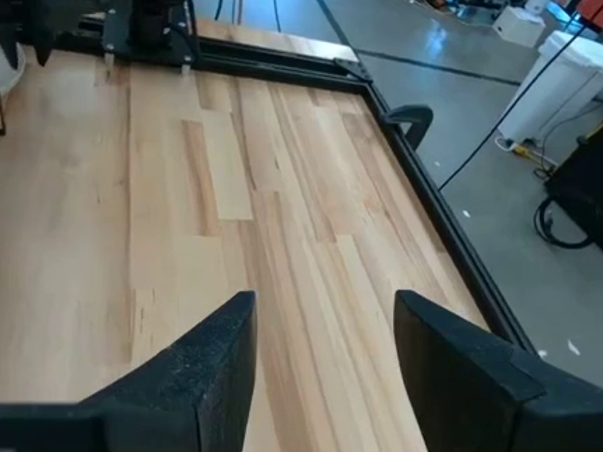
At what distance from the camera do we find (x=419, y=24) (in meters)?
3.84

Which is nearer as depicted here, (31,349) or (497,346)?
(497,346)

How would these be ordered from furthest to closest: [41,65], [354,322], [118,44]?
[118,44] → [41,65] → [354,322]

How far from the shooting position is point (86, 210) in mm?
453

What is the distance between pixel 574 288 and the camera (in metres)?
2.04

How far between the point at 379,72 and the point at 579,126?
1458mm

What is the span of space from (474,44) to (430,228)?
3.92 metres

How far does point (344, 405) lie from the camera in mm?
402

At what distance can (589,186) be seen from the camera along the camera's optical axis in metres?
2.28

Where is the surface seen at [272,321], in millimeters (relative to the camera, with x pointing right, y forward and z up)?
(-29, 437, -92)

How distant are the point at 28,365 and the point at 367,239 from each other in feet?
1.23

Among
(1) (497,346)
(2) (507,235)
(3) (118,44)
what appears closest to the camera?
(1) (497,346)

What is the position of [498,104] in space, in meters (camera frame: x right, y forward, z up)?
(1.392, 3.233, 0.859)

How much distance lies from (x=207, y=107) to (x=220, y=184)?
0.16 metres

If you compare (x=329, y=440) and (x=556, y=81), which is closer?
(x=329, y=440)

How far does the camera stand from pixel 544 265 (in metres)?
2.10

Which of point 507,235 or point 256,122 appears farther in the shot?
point 507,235

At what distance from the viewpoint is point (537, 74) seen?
8.306 ft

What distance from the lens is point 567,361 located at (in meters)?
1.73

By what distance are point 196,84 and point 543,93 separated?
2569mm

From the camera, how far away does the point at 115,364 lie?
36.1 centimetres

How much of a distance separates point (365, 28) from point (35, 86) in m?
3.23

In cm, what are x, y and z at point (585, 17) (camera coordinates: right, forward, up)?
(282.1, 455.4, 207.1)
